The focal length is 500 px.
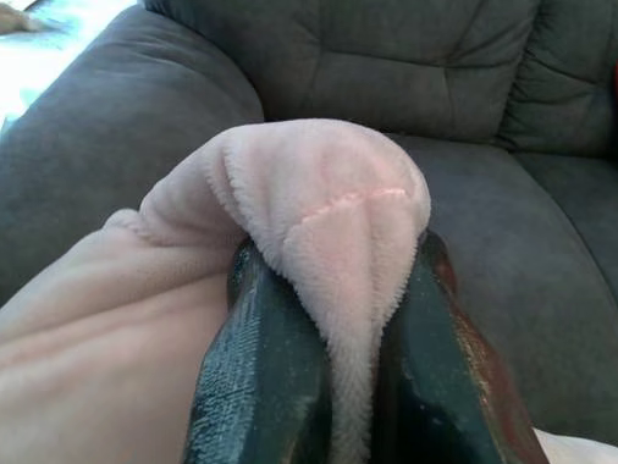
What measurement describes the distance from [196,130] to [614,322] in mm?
571

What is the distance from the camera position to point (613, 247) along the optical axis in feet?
2.44

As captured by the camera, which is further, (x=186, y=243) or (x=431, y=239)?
(x=186, y=243)

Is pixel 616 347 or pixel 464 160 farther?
pixel 464 160

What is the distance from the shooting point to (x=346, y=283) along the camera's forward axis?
0.205 feet

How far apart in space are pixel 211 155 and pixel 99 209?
35.4cm

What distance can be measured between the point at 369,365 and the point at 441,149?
86.8cm

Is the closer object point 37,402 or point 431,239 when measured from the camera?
point 431,239

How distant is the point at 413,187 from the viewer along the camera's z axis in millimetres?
77

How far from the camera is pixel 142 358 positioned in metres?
0.11

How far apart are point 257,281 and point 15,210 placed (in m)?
0.40

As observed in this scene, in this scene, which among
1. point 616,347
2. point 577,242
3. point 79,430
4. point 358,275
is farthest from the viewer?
point 577,242

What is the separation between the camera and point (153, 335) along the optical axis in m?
0.11

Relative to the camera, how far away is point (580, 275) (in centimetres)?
67.0

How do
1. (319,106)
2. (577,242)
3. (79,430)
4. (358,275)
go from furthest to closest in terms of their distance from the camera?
(319,106), (577,242), (79,430), (358,275)

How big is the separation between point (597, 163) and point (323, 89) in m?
0.54

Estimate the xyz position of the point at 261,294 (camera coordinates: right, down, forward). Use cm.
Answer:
(-0.6, 0.8, 6.4)

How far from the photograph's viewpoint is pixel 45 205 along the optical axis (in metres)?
0.40

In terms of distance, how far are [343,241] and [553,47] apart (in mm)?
995

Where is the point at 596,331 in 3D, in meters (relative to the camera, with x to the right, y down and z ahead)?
(0.350, 0.121, 0.615)

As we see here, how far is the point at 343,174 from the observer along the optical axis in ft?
0.24

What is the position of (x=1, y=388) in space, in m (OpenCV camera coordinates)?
(-0.068, 0.035, 0.109)

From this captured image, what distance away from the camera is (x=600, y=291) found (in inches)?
26.14
